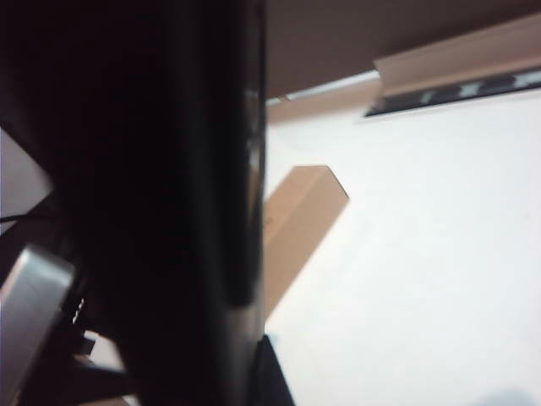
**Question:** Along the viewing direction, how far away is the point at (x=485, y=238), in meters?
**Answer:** 0.37 meters.

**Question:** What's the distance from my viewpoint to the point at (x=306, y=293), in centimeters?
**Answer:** 45 centimeters.

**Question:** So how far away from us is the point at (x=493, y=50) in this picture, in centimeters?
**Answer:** 58 centimeters.

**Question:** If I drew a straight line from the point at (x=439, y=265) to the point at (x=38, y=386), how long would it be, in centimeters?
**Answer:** 34 centimeters.

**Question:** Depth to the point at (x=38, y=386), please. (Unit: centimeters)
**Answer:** 21 centimeters.

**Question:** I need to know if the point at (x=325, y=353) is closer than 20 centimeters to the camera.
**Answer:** No.

